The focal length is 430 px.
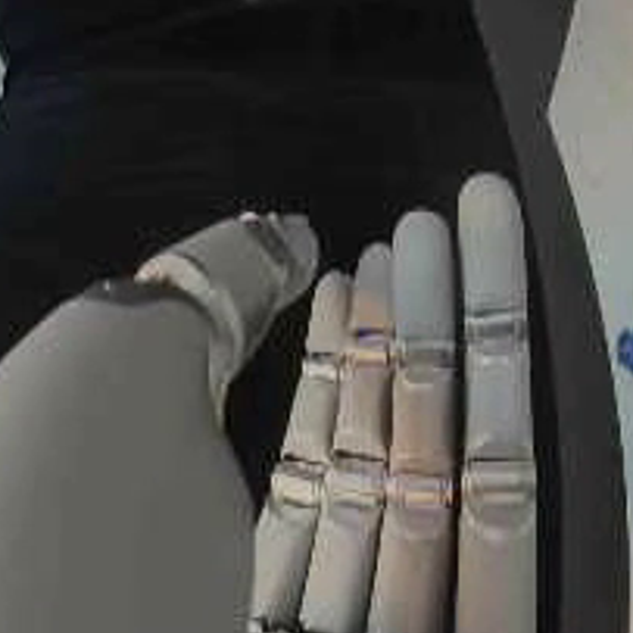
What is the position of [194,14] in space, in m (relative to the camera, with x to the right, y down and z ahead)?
(-0.329, -0.750, 1.149)

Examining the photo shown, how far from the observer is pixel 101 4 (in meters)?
1.20

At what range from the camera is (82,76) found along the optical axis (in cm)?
117.7

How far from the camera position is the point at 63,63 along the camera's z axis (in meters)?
1.27

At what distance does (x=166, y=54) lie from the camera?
3.602 feet

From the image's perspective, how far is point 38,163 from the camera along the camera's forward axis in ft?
3.25

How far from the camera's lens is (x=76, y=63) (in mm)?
1240

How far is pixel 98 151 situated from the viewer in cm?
95.3

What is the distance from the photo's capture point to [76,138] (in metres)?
1.00

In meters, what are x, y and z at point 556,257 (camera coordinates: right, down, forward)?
(0.241, -0.052, 0.398)

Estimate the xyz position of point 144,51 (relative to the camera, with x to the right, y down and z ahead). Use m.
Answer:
(-0.487, -0.670, 1.145)

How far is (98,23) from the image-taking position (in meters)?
1.25
